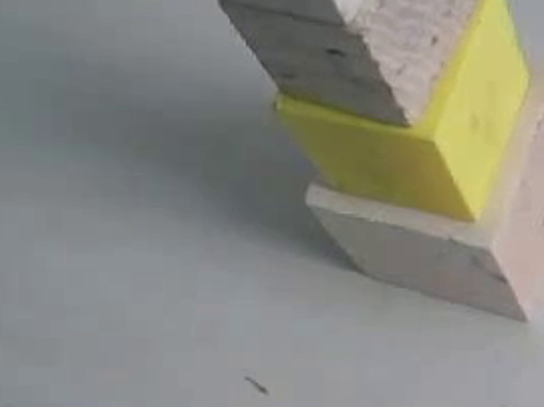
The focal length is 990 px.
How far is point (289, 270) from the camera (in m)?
0.47
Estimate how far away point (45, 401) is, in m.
0.48
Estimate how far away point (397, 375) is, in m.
0.43
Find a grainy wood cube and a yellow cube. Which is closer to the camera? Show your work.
Grainy wood cube: pixel (373, 67), depth ≈ 27.5 cm
Yellow cube: pixel (436, 166), depth ≈ 32.0 cm
Depths: 27.5 < 32.0
Answer: grainy wood cube
